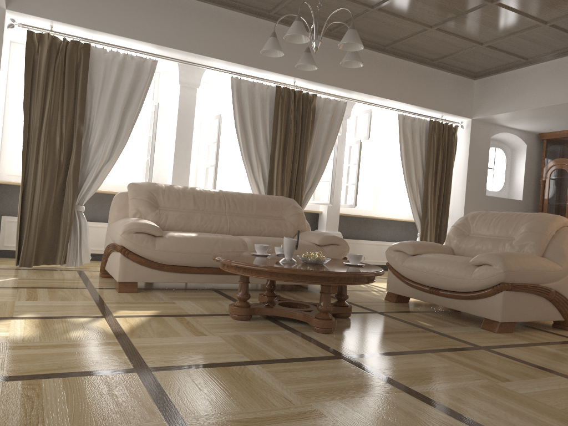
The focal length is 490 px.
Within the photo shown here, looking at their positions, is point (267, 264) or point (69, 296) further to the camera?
point (69, 296)

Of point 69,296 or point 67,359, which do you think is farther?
point 69,296

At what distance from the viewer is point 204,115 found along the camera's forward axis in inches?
245

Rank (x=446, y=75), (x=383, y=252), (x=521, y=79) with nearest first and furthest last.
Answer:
(x=521, y=79), (x=446, y=75), (x=383, y=252)

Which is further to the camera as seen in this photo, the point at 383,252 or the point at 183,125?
the point at 383,252

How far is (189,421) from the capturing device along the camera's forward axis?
1578 mm

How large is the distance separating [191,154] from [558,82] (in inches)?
175

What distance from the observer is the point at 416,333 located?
3209 mm

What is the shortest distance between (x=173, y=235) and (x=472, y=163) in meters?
4.81

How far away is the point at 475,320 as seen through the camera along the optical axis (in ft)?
12.6

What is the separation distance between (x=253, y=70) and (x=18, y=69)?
253cm

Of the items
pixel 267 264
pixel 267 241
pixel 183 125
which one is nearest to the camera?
pixel 267 264

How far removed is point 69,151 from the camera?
15.7 feet

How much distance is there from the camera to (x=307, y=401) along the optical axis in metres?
1.84

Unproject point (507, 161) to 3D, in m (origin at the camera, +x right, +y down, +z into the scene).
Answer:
(3.50, -0.80, 7.70)

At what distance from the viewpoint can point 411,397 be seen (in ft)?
6.49

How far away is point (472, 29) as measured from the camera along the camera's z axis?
5.39 meters

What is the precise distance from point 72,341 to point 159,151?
383cm

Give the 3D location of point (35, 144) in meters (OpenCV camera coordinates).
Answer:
(-2.32, -0.64, 4.59)

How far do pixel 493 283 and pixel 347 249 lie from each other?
1.47m

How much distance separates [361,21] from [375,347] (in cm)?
394

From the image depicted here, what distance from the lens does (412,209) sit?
6.82 m

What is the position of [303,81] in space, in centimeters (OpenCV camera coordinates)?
(23, -156, 585)
